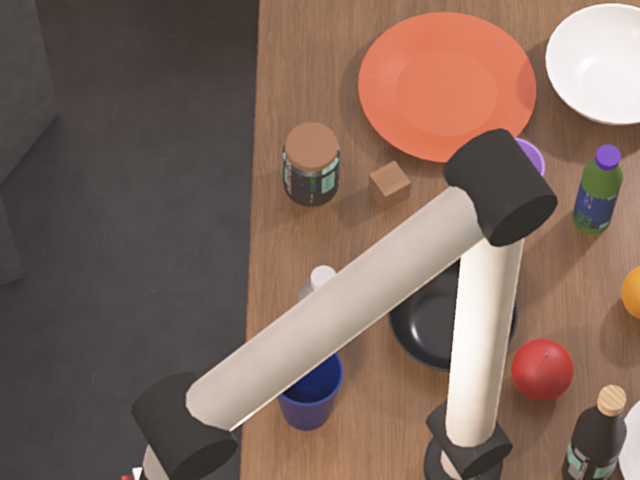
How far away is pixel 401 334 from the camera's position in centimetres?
239.8

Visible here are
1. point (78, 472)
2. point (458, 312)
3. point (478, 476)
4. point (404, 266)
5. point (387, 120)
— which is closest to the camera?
point (404, 266)

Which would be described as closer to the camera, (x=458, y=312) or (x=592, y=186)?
(x=458, y=312)

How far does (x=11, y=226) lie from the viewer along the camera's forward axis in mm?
3446

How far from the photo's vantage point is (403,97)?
2.58m

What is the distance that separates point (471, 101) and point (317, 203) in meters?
0.27

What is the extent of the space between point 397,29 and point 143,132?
1025 mm

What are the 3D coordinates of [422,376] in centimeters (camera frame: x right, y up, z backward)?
(12.8, -17.1, -239.4)

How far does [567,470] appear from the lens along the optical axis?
229.6 centimetres

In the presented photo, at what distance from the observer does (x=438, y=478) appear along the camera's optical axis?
2.29 metres

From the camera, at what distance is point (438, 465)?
2.30m

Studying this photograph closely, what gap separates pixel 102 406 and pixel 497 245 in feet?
5.56

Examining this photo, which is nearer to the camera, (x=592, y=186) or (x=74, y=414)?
(x=592, y=186)

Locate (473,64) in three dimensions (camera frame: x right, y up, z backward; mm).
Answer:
(209, 239, -2609)

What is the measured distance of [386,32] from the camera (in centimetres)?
261.2

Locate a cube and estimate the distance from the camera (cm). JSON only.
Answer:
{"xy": [389, 185], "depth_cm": 247.8}

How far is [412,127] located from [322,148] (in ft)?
0.60

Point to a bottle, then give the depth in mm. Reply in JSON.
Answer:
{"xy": [598, 191], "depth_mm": 2393}

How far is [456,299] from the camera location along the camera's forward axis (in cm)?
244.0
